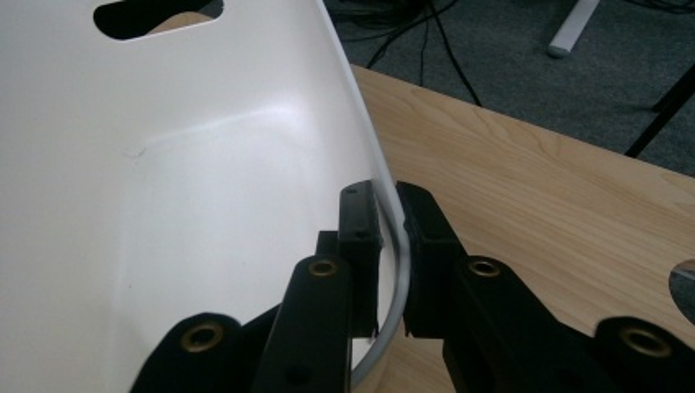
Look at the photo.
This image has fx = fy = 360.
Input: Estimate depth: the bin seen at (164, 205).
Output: 0.261 m from the camera.
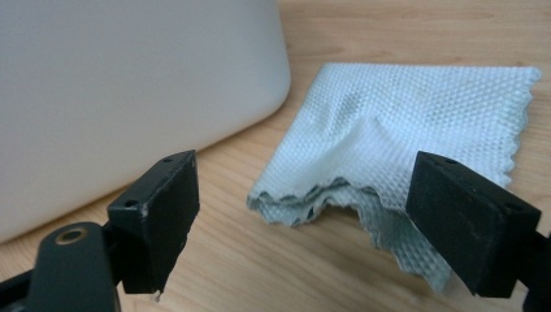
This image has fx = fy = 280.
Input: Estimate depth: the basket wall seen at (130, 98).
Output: 0.142 m from the camera.
